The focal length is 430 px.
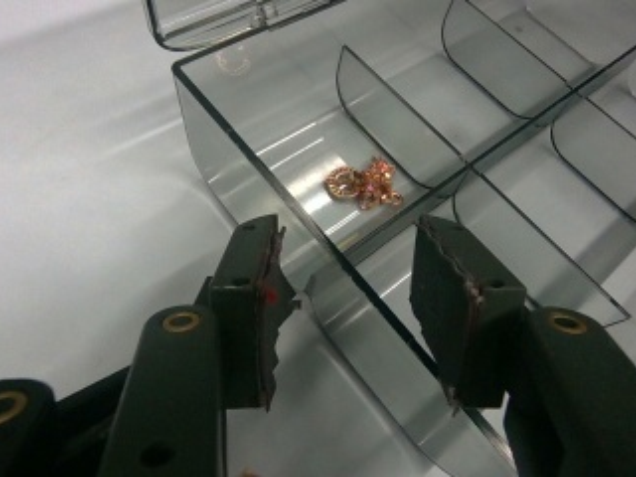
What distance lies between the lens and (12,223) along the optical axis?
0.130 m

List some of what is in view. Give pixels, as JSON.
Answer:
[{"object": "clear box", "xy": [483, 150]}]

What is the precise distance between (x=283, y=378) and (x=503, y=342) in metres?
0.070

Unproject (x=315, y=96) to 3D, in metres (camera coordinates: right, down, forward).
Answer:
(-0.001, -0.054, 0.164)

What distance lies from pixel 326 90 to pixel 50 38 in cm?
10.9

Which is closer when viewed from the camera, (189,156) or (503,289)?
(503,289)

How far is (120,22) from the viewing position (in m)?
0.173

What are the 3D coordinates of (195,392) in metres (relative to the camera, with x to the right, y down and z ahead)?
(-0.014, 0.018, 0.051)

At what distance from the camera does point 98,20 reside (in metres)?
0.172

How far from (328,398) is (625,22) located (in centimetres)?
24.1

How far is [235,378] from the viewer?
0.223 feet

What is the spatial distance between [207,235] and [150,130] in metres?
0.047

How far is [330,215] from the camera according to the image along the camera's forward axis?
0.144 metres

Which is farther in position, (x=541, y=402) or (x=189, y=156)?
(x=189, y=156)

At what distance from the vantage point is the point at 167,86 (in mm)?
162

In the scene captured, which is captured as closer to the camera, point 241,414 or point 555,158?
point 241,414

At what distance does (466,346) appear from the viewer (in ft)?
0.220

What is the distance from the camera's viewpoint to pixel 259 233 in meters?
0.086
